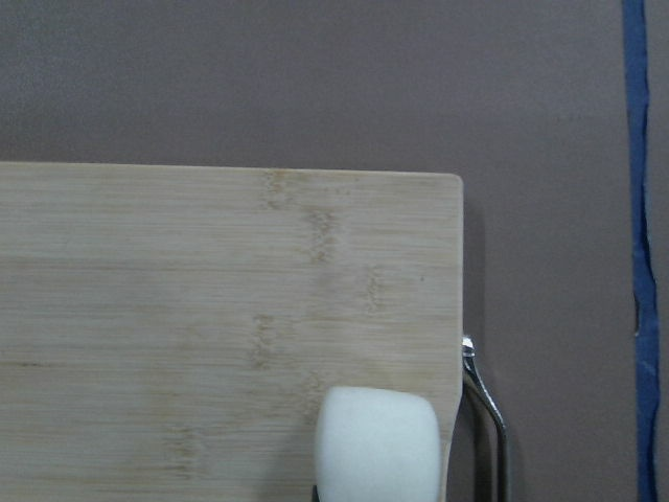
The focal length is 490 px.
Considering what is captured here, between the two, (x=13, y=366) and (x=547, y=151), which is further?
(x=547, y=151)

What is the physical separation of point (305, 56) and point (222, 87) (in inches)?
1.45

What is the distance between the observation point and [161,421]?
0.170 metres

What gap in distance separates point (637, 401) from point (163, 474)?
181 mm

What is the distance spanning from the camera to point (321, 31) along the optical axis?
20.3 cm

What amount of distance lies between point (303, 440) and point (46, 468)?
3.60 inches

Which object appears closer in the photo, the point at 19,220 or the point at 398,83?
the point at 19,220

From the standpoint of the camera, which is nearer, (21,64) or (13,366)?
(13,366)

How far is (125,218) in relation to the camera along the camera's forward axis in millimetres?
177

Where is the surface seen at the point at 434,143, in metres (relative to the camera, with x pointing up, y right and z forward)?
(0.045, 0.041, 0.199)

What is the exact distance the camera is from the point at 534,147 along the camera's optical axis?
0.200 metres

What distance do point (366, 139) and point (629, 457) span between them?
163mm

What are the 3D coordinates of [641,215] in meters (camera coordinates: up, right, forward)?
(0.015, 0.125, 0.198)

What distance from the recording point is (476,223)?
19.6 centimetres

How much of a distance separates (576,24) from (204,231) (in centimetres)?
17.7

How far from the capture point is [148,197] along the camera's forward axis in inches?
7.00

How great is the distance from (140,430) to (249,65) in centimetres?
14.7

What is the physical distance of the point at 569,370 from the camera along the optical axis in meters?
0.192

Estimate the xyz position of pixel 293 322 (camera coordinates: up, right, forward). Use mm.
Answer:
(-25, -15, 174)

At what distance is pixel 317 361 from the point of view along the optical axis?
0.172m

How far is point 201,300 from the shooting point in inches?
6.86
